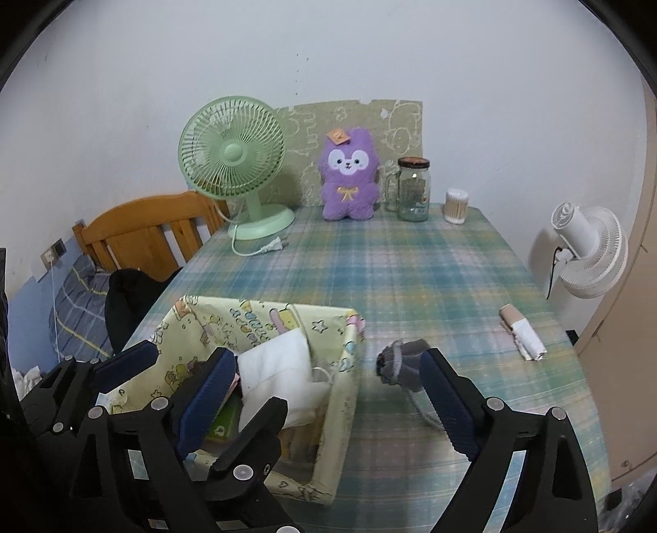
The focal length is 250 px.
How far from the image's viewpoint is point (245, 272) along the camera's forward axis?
451 mm

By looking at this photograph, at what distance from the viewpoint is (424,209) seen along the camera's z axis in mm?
518

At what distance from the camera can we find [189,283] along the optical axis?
0.444 metres

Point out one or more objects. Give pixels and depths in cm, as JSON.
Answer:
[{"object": "grey knitted sock", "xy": [400, 363], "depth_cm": 23.1}, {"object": "folded white cloth", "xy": [279, 365], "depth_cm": 19.2}, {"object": "yellow cartoon-print fabric basket", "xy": [263, 306], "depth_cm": 22.9}, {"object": "rolled beige-and-white sock", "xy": [522, 334], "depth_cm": 25.0}]

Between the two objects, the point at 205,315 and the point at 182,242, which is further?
the point at 182,242

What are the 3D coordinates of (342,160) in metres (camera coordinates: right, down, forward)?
(0.035, -0.271, 0.513)

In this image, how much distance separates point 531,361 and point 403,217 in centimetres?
40.8

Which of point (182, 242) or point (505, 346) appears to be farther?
point (182, 242)

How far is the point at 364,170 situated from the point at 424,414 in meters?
0.483

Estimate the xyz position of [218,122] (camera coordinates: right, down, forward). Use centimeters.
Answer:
(-19.6, -29.3, 36.4)

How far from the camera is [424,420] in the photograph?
21.1cm

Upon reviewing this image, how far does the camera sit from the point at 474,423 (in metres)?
0.062

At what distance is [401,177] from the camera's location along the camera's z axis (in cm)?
49.4

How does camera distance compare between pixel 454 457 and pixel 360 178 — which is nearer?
pixel 454 457

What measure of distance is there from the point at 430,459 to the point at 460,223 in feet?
1.652

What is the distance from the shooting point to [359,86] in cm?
45.7

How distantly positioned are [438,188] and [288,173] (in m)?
0.398

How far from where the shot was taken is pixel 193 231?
2.400 ft
